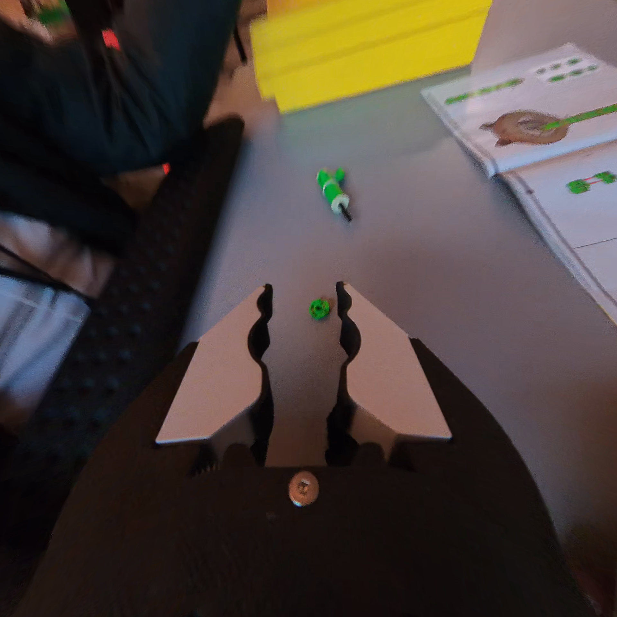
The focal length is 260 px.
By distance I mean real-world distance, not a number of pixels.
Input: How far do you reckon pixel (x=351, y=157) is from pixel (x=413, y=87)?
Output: 16 cm.
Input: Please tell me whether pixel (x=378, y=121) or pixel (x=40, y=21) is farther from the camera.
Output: Pixel (x=40, y=21).
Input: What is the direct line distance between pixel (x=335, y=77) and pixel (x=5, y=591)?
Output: 54 cm.
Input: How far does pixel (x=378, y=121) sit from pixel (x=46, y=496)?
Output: 46 cm.
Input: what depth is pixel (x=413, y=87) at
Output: 35 cm.
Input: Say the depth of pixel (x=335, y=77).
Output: 35 cm.
